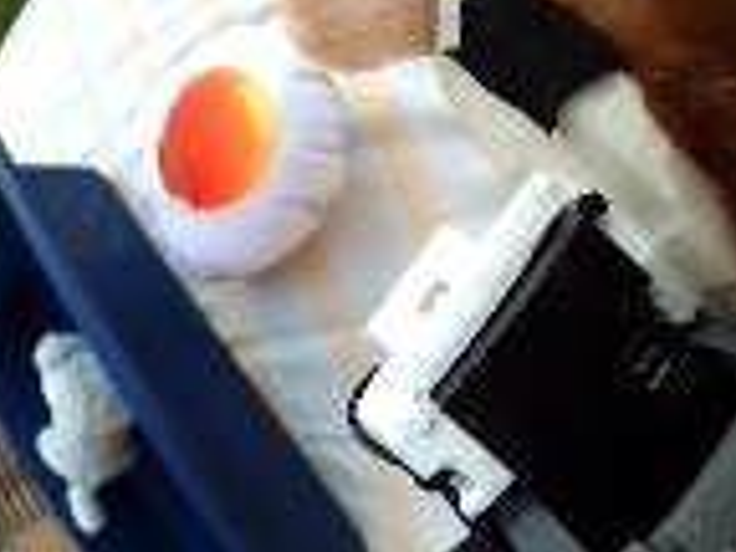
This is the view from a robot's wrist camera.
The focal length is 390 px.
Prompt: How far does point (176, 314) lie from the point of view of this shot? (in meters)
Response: 0.216

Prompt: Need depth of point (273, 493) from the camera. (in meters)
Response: 0.192

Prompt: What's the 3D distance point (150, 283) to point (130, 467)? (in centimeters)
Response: 22.5

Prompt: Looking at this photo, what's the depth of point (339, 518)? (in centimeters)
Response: 22.4

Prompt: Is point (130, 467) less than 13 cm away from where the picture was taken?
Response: no

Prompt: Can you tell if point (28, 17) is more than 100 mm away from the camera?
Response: yes

